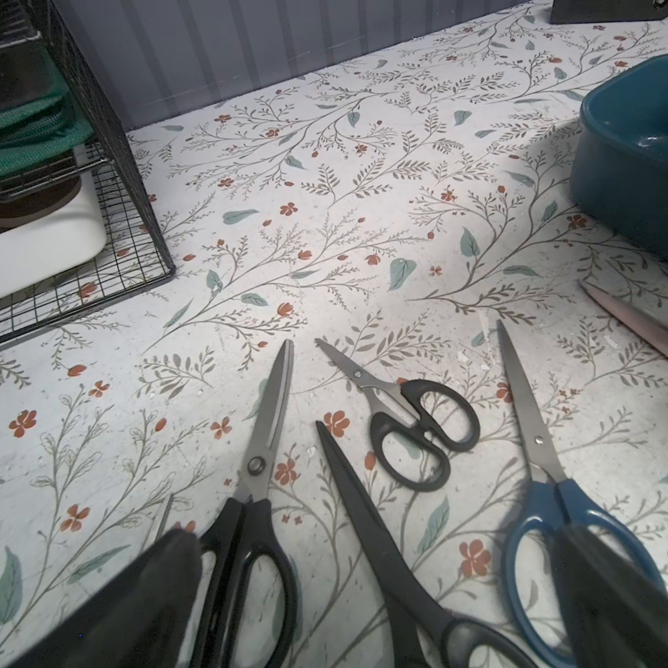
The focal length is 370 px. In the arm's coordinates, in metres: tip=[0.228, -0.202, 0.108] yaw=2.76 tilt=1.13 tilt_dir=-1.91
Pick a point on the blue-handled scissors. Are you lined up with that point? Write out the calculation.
Blue-handled scissors: pixel (559, 506)
Where the gripper would land if it went straight down: (387, 588)
Offset right in the picture: about 0.083 m
Offset up in the picture: about 0.030 m
Picture right, in the arm's axes = (cos(yaw), sin(yaw)) = (cos(2.76), sin(2.76)) = (-0.928, 0.372)
Picture up, in the arm's axes = (-sin(yaw), cos(yaw)) = (-0.372, -0.928)
Move = offset right * picture right + offset up * picture up = 0.083 * (-0.928, 0.372) + 0.030 * (-0.372, -0.928) = (-0.088, 0.003) m
Goal = tip + move = (0.228, -0.202) + (-0.088, 0.003) = (0.140, -0.199) m
Length of the move = sqrt((-0.088)^2 + 0.003^2) = 0.088 m
Lined up (within 0.02 m)? 0.088 >= 0.02, so no
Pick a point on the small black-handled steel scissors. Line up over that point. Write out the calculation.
Small black-handled steel scissors: pixel (240, 536)
Where the gripper would land if it went straight down: (387, 588)
Offset right in the picture: about -0.072 m
Offset up in the picture: about 0.021 m
Picture right, in the arm's axes = (cos(yaw), sin(yaw)) = (cos(2.76), sin(2.76)) = (-0.928, 0.372)
Picture up, in the arm's axes = (-sin(yaw), cos(yaw)) = (-0.372, -0.928)
Move = offset right * picture right + offset up * picture up = -0.072 * (-0.928, 0.372) + 0.021 * (-0.372, -0.928) = (0.059, -0.046) m
Goal = tip + move = (0.228, -0.202) + (0.059, -0.046) = (0.287, -0.248) m
Length of the move = sqrt(0.059^2 + (-0.046)^2) = 0.075 m
Lined up already (within 0.02 m)? 0.075 >= 0.02, so no
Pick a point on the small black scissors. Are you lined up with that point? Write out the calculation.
Small black scissors: pixel (407, 393)
Where the gripper would land if it went straight down: (387, 588)
Offset right in the picture: about 0.014 m
Offset up in the picture: about 0.093 m
Picture right, in the arm's axes = (cos(yaw), sin(yaw)) = (cos(2.76), sin(2.76)) = (-0.928, 0.372)
Picture up, in the arm's axes = (-sin(yaw), cos(yaw)) = (-0.372, -0.928)
Move = offset right * picture right + offset up * picture up = 0.014 * (-0.928, 0.372) + 0.093 * (-0.372, -0.928) = (-0.048, -0.081) m
Goal = tip + move = (0.228, -0.202) + (-0.048, -0.081) = (0.180, -0.283) m
Length of the move = sqrt((-0.048)^2 + (-0.081)^2) = 0.094 m
Lined up (within 0.02 m)? 0.094 >= 0.02, so no
